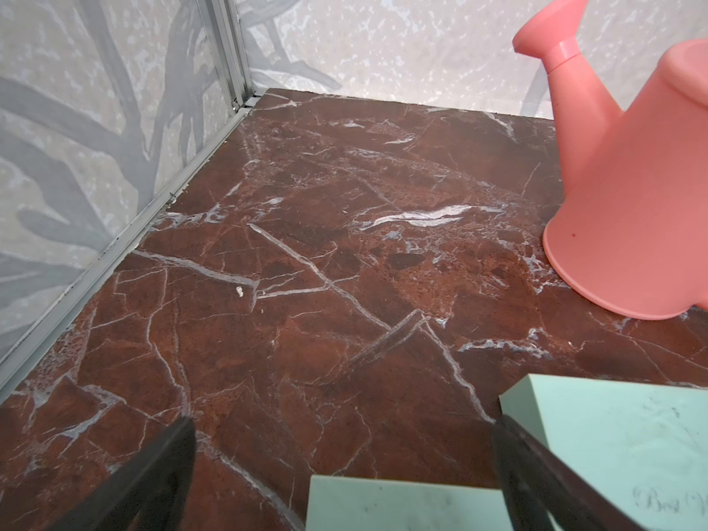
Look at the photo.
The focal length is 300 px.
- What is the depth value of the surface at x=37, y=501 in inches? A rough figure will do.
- I'd say 5 inches.
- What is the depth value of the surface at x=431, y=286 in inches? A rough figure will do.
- I'd say 8 inches.
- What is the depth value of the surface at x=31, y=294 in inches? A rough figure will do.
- I'd say 9 inches.
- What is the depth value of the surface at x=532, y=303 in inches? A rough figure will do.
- I'd say 8 inches.
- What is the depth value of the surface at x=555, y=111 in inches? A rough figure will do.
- I'd say 8 inches.
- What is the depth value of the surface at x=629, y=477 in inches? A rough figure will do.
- I'd say 5 inches.
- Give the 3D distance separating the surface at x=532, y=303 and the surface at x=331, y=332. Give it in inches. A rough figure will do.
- approx 5 inches
